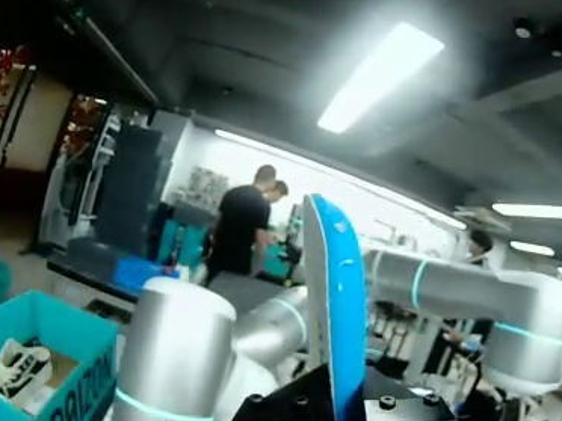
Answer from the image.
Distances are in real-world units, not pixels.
Q: Between the point at (89, 391) and the point at (517, 124), what's the distance?
A: Around 3.47 m.
Q: The point at (216, 184) is less than 8 m from camera, true? Reply YES or NO.
A: YES.
Q: Work out which of the point at (517, 124) and the point at (408, 118) is closer to the camera.
A: The point at (517, 124).
Q: From the camera, how far is the point at (133, 368)?
A: Around 0.23 m.
Q: Which is nearest the camera out of the point at (89, 391) and the point at (225, 65)?
A: The point at (89, 391).
Q: Quick one: depth of the point at (136, 340)?
A: Around 0.24 m.
Q: Find the distance between the point at (408, 118) and the point at (136, 340).
A: Around 3.55 m.
